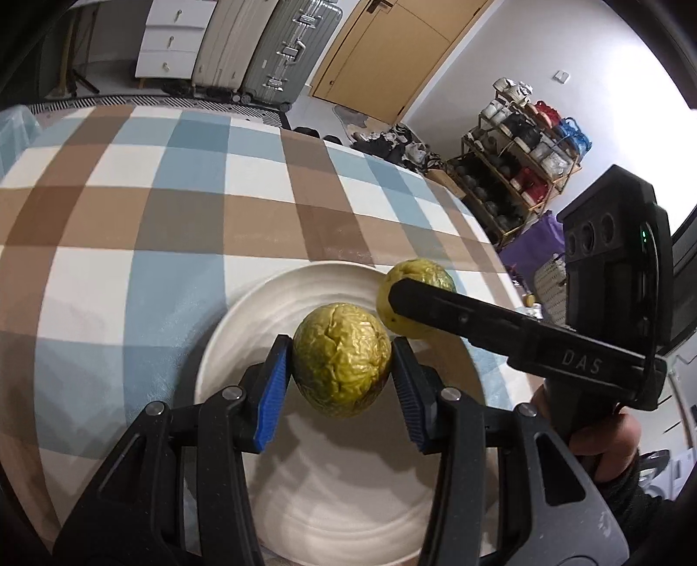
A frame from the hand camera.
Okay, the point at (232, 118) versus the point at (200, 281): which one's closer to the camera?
point at (200, 281)
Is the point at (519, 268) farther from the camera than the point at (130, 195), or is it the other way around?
point at (519, 268)
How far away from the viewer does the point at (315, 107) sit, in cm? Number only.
166.6
